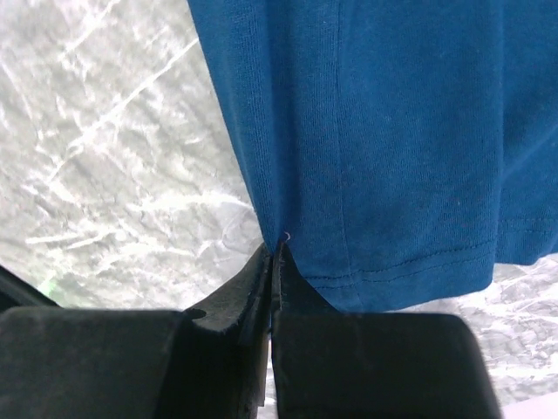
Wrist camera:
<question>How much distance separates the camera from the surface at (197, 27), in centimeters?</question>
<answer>10.9 cm or so.</answer>
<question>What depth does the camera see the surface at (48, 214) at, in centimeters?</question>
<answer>Close to 14.9 cm.</answer>
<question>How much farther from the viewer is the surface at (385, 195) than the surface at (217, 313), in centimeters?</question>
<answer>The surface at (385, 195) is 7.1 cm farther back.</answer>
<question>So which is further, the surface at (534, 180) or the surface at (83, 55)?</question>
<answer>The surface at (534, 180) is the farther one.</answer>
